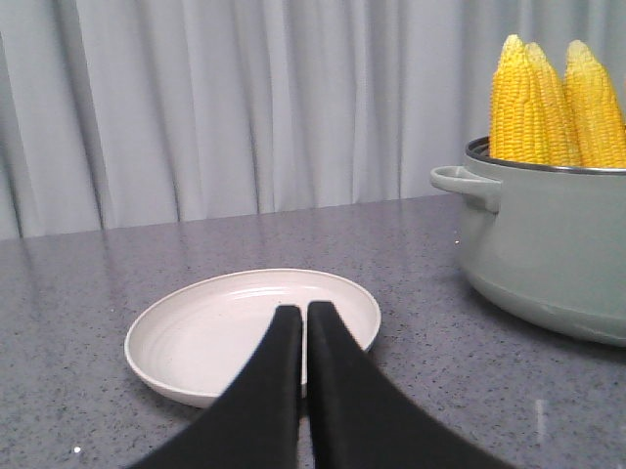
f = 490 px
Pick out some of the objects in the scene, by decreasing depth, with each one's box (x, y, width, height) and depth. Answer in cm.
white curtain: [0, 0, 626, 239], 72.9 cm
yellow corn cob: [563, 40, 63, 128], 45.8 cm
yellow corn cob: [526, 42, 56, 124], 44.9 cm
yellow corn cob: [489, 35, 60, 129], 42.2 cm
white bowl: [124, 269, 256, 138], 38.8 cm
gray-green pot: [430, 138, 196, 208], 34.1 cm

